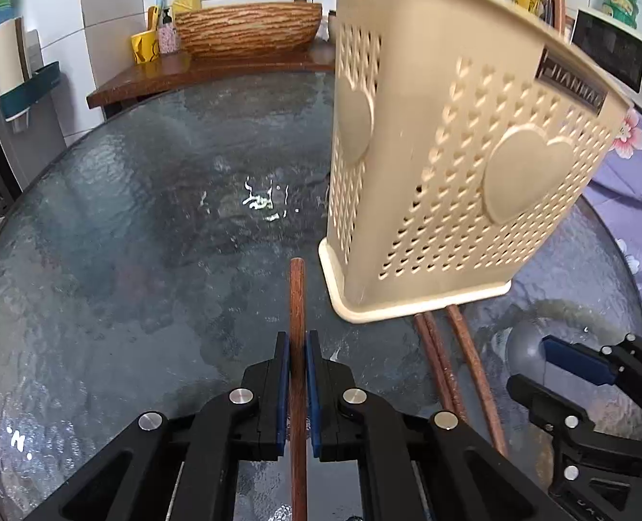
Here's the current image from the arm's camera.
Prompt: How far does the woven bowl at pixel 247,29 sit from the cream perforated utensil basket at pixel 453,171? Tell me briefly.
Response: Best guess: 638 mm.

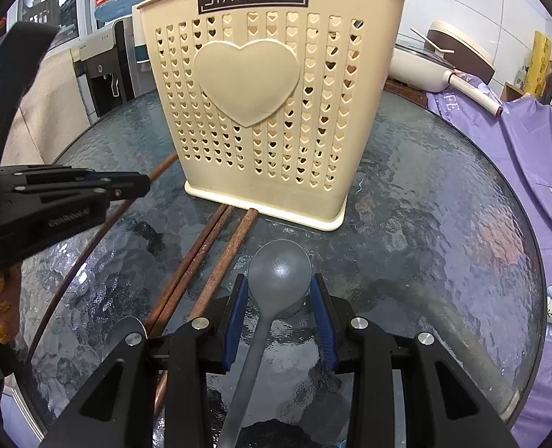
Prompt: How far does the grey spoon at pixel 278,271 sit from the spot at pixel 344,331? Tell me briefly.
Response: Best guess: 60 mm.

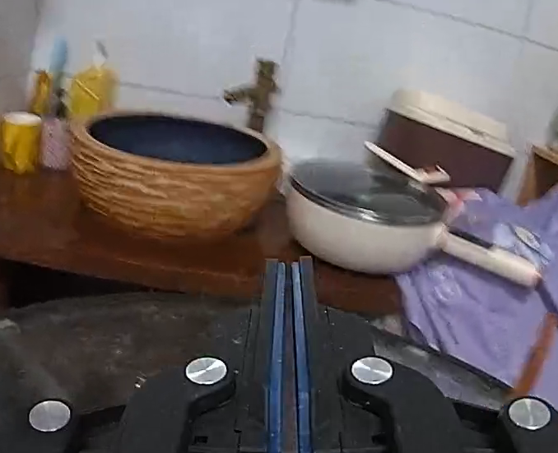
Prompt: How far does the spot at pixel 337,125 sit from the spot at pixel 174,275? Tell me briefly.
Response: Best guess: 599 mm.

